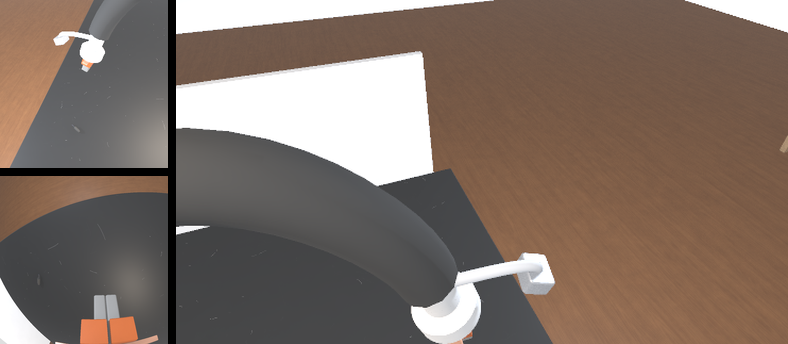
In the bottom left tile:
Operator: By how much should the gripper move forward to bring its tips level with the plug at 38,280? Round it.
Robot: 9 cm
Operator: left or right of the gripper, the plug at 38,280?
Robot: Left
